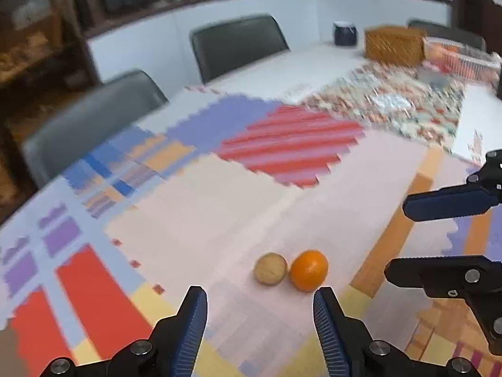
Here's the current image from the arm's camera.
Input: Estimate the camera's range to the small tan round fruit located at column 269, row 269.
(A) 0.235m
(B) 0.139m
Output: A
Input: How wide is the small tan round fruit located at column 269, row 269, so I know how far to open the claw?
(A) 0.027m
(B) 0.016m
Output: A
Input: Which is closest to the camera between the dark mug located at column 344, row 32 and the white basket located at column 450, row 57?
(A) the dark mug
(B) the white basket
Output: B
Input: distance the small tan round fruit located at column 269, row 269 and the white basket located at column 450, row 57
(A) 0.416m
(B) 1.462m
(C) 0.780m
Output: C
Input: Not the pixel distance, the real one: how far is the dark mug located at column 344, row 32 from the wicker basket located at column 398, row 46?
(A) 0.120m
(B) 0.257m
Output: B
